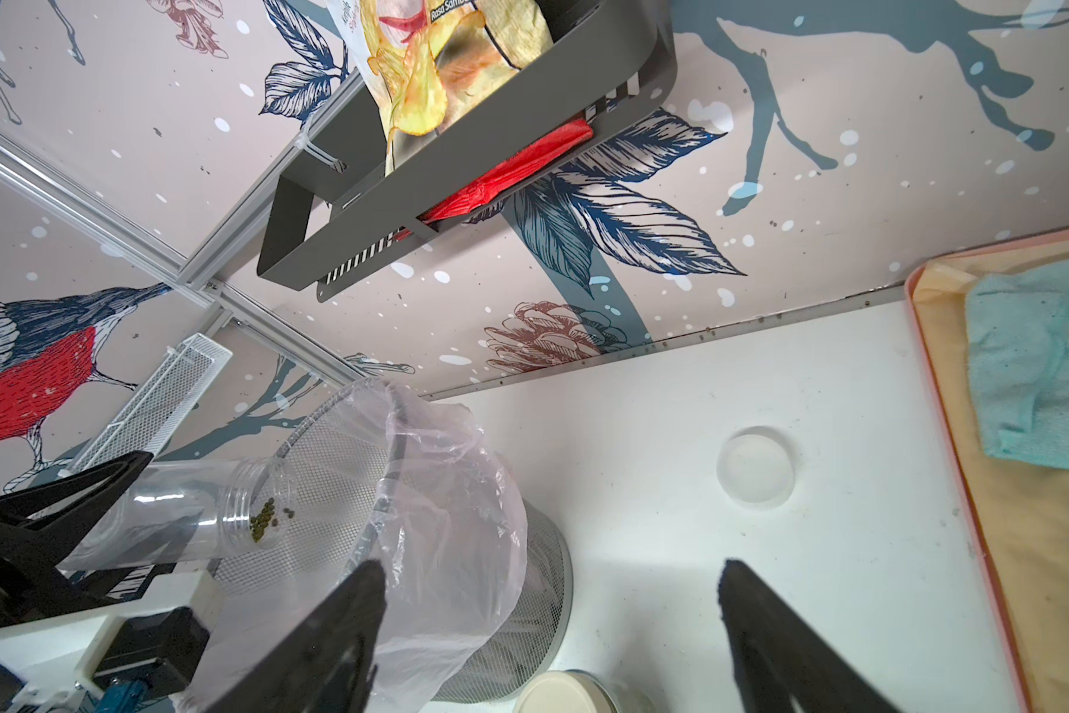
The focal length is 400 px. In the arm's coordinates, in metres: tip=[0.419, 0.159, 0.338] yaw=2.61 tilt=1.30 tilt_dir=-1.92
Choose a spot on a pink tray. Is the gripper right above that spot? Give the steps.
Pink tray: pixel (1021, 535)
Going straight down, the gripper lands: below the picture
Gap right in the picture ~ 0.177 m
Gap up in the picture ~ 0.080 m
Picture right, in the arm's axes = (cos(yaw), sin(yaw)) = (cos(2.61), sin(2.61)) = (-0.862, 0.507)
Picture up, in the arm's axes = (-sin(yaw), cos(yaw)) = (-0.507, -0.862)
Move = gap right * picture right + gap up * picture up = 0.177 * (-0.862, 0.507) + 0.080 * (-0.507, -0.862) = (-0.193, 0.021) m
Target = tip + move = (0.419, 0.159) + (-0.193, 0.021) = (0.226, 0.180) m
Length of the move = sqrt((-0.193)**2 + 0.021**2) = 0.194 m
Lined up (within 0.02 m)? 0.194 >= 0.02, so no
